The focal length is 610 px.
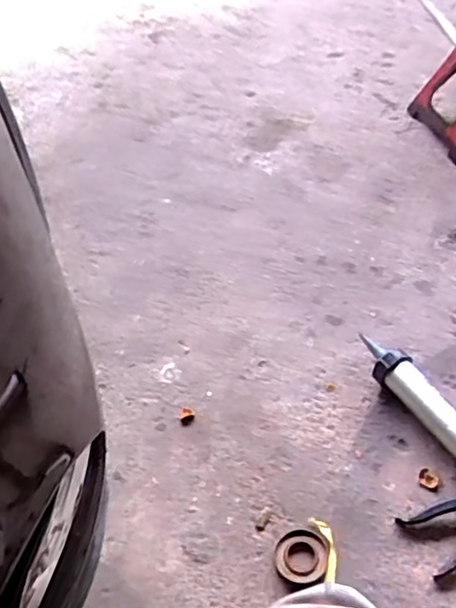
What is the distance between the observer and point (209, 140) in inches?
60.66

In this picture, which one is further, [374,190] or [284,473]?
[374,190]

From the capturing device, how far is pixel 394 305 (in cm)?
113.9

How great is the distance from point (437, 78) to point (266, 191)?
19.19 inches

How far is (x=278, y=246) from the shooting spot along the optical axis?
4.209 feet

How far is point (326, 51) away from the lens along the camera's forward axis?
1.736m

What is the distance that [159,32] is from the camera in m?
1.906

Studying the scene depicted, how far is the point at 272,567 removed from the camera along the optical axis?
83.6 cm

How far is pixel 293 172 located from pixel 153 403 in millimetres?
682

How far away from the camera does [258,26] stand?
72.80 inches

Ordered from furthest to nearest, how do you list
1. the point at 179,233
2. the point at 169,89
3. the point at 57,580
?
the point at 169,89
the point at 179,233
the point at 57,580

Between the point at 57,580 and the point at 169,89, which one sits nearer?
the point at 57,580

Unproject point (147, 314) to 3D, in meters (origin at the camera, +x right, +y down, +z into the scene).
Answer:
(-0.156, 0.023, 1.189)

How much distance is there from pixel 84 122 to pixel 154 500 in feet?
3.619

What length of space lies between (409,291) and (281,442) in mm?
404

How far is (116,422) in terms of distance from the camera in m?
1.029

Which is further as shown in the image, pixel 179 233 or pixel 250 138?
pixel 250 138

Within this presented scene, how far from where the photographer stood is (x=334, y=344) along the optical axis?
43.34 inches

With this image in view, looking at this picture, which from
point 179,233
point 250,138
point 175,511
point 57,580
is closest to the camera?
point 57,580

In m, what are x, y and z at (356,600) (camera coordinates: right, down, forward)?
(0.138, 0.319, 0.621)

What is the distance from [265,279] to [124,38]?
1.090 meters

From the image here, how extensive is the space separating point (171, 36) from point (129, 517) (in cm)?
147.5

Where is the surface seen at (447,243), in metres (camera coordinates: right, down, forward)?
(0.452, -0.123, 1.237)
